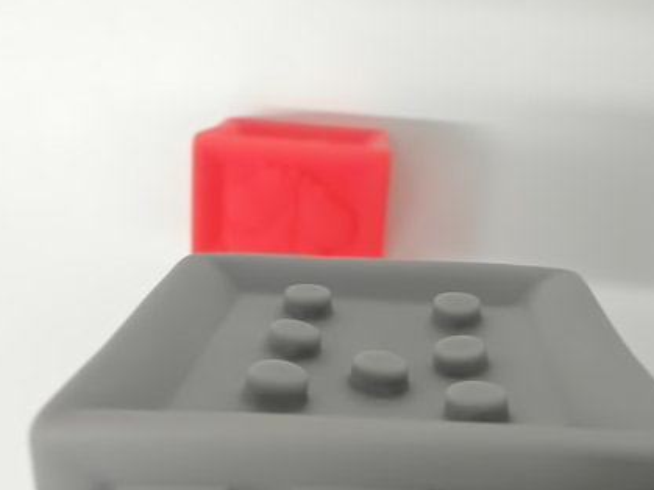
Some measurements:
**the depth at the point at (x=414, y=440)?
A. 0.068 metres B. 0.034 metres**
A.

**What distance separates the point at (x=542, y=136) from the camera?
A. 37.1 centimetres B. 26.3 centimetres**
B.

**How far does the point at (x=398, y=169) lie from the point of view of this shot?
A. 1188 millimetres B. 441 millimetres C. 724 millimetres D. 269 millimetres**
D.

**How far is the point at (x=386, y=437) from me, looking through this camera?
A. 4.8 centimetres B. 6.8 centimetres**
B.

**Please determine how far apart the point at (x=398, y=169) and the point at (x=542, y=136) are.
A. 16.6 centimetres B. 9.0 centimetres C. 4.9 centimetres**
C.

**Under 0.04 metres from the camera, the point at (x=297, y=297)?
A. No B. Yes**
A.

